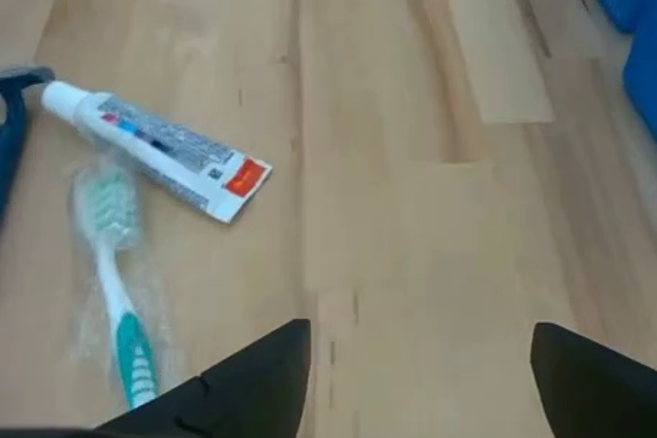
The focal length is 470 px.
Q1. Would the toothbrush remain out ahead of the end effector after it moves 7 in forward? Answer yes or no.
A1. no

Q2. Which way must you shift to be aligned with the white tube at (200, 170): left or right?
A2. left

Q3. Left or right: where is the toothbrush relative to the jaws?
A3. left

